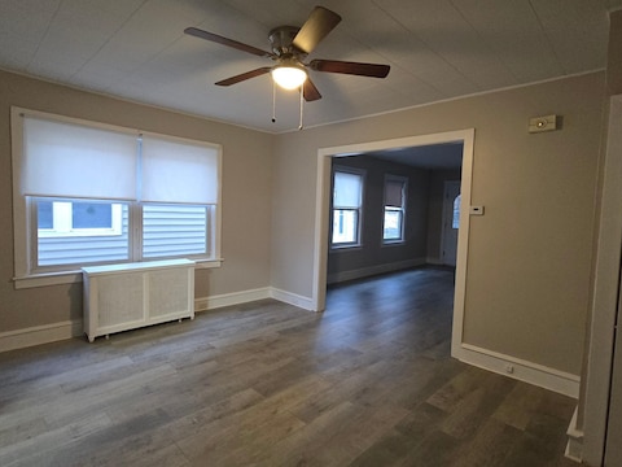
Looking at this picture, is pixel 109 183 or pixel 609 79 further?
pixel 109 183

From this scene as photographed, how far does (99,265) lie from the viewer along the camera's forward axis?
355 cm

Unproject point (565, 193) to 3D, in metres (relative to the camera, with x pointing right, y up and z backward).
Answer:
(1.99, 0.31, -2.58)

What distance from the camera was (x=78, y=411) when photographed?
2.16 m

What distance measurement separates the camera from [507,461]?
187cm

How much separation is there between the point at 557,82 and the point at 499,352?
2.29 metres

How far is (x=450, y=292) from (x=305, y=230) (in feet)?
9.56

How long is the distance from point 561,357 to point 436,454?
4.90 feet

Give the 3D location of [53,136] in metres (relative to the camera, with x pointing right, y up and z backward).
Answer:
(-2.46, 0.93, -3.11)

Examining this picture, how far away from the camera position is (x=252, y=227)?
4844mm

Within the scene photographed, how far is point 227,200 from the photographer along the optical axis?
14.9 ft

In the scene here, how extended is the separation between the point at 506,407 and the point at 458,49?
2.55 m

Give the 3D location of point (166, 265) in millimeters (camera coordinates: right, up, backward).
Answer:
(-1658, -361, -3733)

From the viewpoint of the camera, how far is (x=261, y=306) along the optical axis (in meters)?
4.62

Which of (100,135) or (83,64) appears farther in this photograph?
(100,135)

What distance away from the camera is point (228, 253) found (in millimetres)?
4611

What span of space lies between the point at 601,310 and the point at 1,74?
15.6 feet

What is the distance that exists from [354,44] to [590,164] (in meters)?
1.96

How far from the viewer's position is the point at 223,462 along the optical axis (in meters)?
1.78

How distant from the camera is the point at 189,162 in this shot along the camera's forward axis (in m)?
4.12

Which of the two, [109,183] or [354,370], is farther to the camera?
[109,183]

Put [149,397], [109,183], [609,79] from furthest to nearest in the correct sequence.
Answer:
[109,183] > [149,397] > [609,79]

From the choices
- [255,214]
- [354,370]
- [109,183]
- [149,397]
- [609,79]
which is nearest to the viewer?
[609,79]
